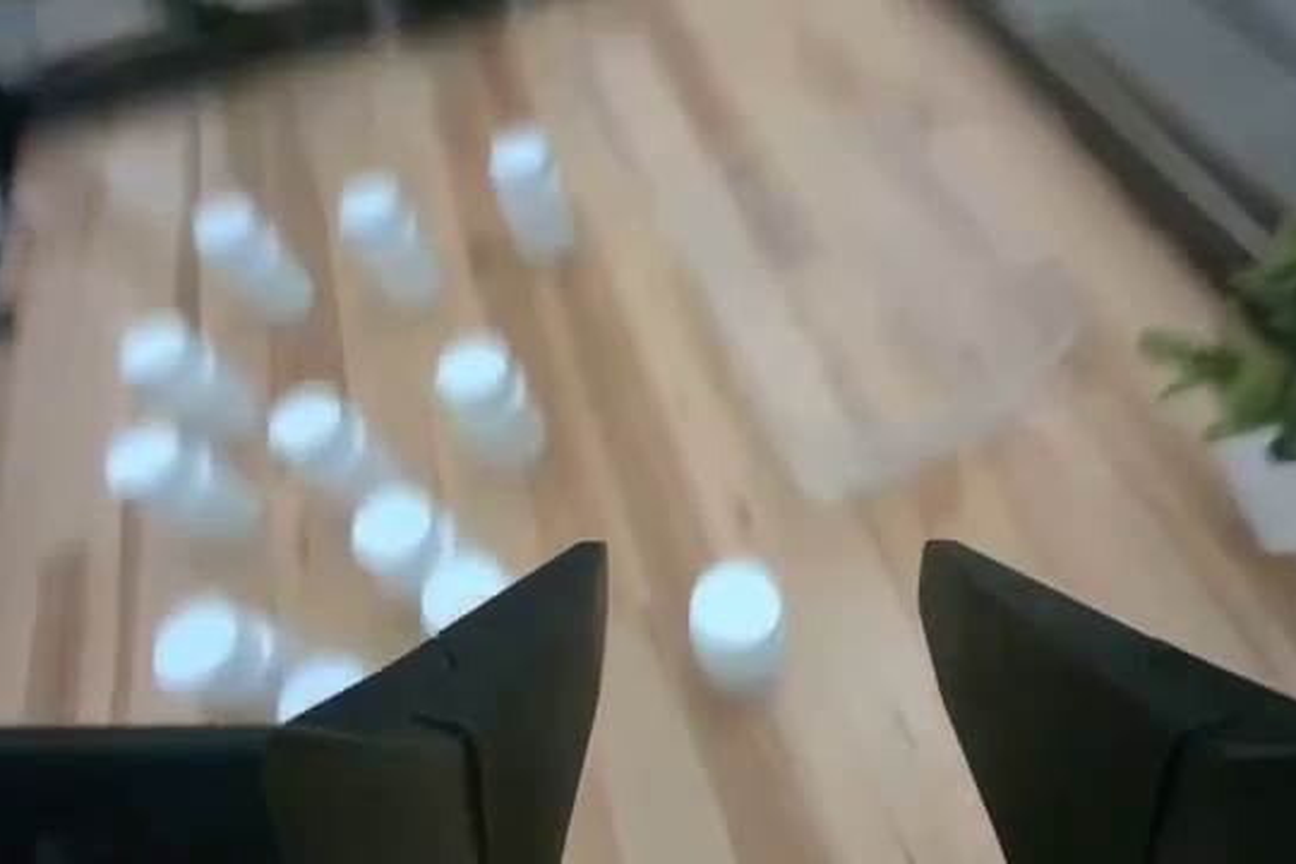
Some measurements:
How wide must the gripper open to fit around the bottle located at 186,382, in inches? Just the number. 1.6
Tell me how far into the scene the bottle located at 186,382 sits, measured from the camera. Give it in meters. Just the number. 0.406
